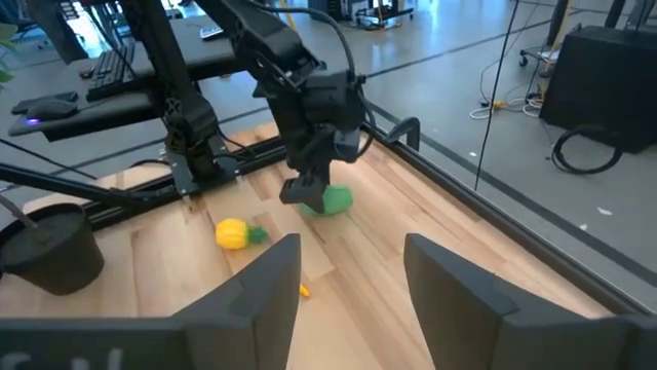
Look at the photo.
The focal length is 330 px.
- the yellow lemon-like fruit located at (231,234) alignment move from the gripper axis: Left by 15.7 cm; down by 19.4 cm.
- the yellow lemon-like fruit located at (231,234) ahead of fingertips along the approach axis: 36.0 cm.
